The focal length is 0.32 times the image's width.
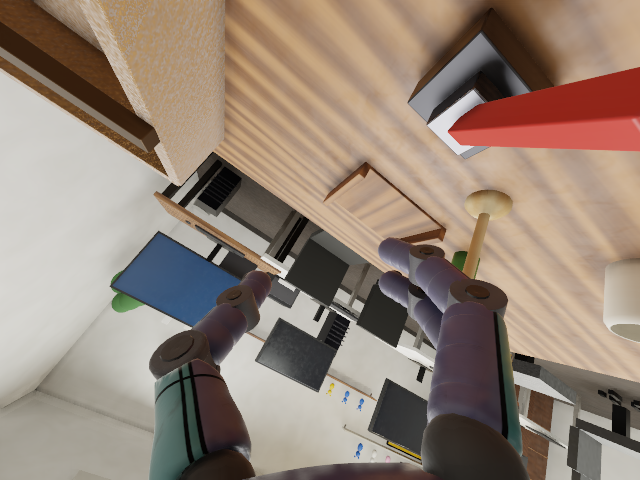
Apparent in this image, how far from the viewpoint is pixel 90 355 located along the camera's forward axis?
10.075 ft

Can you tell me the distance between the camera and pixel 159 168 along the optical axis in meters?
0.553

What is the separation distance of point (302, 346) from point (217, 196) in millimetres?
1813

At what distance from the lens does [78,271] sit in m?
2.123

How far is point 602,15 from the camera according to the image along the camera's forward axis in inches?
7.50

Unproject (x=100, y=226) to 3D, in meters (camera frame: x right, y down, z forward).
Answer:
(-1.915, -0.118, 2.003)

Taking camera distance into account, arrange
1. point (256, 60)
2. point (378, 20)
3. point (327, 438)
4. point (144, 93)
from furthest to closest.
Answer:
point (327, 438) > point (256, 60) > point (144, 93) > point (378, 20)

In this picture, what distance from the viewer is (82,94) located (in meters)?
0.327

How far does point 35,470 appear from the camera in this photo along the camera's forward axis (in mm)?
2054

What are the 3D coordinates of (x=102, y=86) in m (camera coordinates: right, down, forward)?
(-0.508, -0.359, 0.537)

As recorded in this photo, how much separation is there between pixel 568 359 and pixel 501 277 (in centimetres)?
54.0

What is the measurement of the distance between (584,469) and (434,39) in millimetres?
4503

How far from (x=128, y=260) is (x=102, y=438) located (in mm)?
2083

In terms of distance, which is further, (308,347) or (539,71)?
(308,347)

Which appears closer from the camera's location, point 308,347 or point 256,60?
point 256,60

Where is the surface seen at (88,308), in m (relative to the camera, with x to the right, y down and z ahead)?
(-2.792, 0.826, 2.770)

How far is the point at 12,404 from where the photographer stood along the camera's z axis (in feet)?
8.213

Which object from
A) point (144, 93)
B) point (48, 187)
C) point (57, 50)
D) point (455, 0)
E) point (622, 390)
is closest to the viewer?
point (455, 0)

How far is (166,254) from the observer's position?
2.031m

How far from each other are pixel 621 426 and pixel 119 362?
6.104 meters

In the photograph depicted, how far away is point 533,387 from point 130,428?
184.25 inches

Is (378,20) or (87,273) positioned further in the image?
(87,273)

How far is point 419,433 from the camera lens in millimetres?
2662
